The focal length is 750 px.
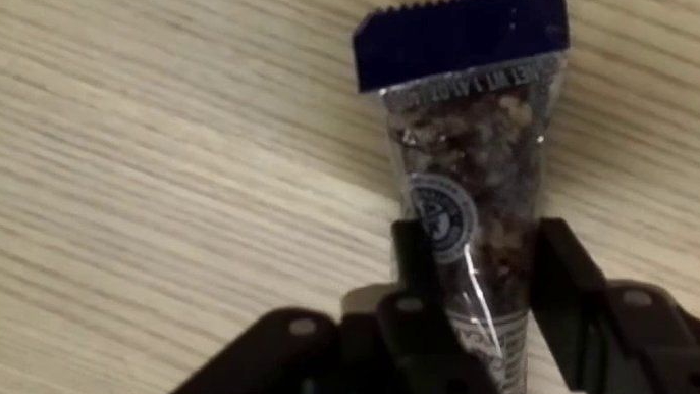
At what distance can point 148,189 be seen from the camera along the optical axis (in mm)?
188

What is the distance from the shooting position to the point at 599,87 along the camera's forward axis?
16.8 cm

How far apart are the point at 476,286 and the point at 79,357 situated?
4.67 inches

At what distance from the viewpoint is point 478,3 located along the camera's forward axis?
139 mm

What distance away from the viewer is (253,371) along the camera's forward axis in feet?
0.358

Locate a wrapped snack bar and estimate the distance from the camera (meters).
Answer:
[466,126], 0.144 meters

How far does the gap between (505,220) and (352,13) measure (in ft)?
0.189

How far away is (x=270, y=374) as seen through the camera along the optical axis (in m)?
0.109

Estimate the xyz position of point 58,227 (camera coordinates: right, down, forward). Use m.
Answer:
(-0.076, 0.008, 0.194)

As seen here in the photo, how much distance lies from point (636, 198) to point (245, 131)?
3.71 inches

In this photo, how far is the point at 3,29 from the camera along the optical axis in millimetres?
176

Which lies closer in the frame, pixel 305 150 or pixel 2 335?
pixel 305 150

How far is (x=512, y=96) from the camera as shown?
0.469 ft

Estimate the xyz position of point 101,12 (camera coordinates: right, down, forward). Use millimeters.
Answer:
(-57, -42, 172)

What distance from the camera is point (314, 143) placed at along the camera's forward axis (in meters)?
0.179

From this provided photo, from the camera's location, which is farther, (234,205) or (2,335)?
(2,335)

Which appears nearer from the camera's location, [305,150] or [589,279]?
[589,279]

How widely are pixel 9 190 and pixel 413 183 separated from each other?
0.108 meters
